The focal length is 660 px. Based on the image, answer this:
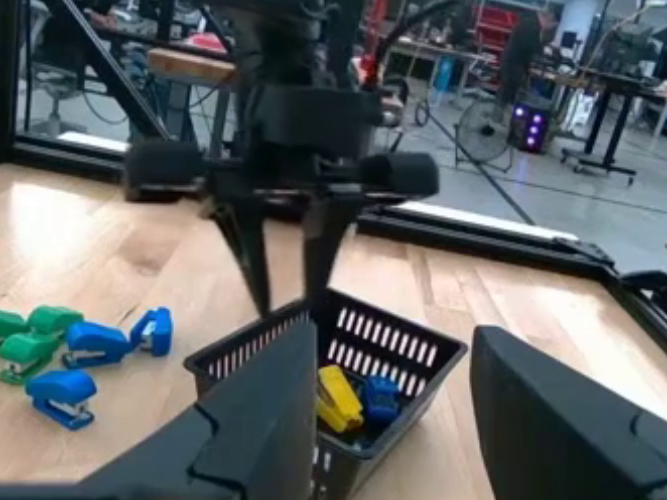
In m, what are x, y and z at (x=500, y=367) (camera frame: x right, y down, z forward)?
(0.023, 0.016, 0.090)

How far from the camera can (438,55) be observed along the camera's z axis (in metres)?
4.547

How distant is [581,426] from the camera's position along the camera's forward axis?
0.231 feet

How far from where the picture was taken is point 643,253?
3.301m

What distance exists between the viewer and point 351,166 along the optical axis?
386 millimetres

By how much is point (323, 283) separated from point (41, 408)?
6.99 inches

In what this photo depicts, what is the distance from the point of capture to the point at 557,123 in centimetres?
486.3

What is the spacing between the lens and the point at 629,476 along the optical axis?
60 mm

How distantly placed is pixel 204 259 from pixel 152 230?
0.077 meters

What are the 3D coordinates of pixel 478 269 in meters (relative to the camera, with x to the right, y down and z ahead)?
(0.163, 0.021, 0.734)

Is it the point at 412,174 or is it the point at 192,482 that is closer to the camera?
the point at 192,482

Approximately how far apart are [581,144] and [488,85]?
936 mm

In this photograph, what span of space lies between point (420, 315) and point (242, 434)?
52.7 centimetres

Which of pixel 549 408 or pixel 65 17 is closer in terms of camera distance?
pixel 549 408

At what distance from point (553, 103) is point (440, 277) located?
4534mm

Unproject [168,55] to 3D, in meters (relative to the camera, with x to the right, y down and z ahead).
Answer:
(-0.453, -0.534, 1.792)

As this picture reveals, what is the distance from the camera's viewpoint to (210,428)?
0.227ft

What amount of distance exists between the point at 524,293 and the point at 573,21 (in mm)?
4566

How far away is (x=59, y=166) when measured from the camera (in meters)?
0.742

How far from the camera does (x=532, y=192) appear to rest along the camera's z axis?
4.003m

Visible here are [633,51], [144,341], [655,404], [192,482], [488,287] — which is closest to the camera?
[192,482]

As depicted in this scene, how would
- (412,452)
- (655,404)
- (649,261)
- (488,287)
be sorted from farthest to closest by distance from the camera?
(649,261)
(488,287)
(655,404)
(412,452)
